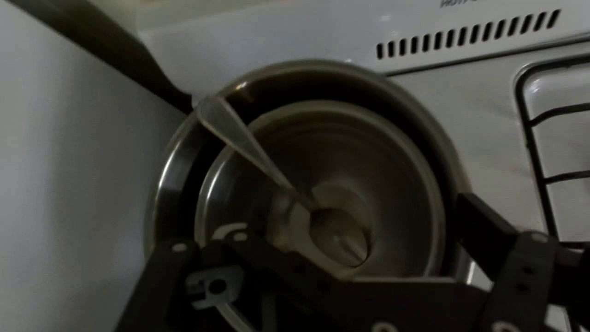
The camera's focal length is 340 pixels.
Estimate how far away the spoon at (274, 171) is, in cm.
28.3
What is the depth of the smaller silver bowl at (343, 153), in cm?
24.6
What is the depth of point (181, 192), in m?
0.265
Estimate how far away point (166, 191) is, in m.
0.255
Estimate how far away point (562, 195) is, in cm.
30.5
